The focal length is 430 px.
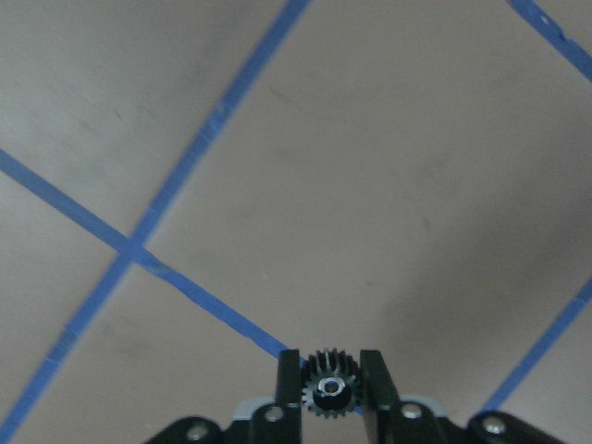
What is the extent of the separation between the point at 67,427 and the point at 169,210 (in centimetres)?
15.4

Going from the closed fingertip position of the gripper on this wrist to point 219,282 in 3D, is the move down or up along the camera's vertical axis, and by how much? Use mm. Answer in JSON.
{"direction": "up", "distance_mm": 22}

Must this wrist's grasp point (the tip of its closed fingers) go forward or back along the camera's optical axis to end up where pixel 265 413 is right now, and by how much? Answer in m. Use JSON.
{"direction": "back", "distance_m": 0.045}

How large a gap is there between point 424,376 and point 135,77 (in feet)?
0.807

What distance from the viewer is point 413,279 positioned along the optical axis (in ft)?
0.852

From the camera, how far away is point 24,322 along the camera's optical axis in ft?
0.831

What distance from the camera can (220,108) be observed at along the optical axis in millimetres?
236

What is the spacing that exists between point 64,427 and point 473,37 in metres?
0.335

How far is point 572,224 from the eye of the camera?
0.258m

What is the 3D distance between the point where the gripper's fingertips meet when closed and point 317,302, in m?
0.100

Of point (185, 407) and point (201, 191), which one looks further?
point (185, 407)

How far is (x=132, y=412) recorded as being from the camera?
0.267m

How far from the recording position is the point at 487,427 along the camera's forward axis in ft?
0.338

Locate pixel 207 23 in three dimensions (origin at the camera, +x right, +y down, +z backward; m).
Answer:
(-0.048, -0.105, -0.228)

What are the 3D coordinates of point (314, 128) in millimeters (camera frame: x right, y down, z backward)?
(10, -53, -241)

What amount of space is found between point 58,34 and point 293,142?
136mm

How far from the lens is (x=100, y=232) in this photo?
24.6 centimetres

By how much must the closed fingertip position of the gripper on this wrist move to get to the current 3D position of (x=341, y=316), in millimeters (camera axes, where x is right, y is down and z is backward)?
(15, 0, -102)

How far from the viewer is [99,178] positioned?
0.789 ft

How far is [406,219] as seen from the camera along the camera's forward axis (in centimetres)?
25.3

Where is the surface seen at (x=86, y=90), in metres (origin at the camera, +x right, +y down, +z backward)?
(-0.114, -0.071, -0.231)

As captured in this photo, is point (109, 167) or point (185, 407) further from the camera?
point (185, 407)

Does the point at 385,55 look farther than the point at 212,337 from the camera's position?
No

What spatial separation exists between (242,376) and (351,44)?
20.5 centimetres

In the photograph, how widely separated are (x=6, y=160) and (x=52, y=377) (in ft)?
0.432
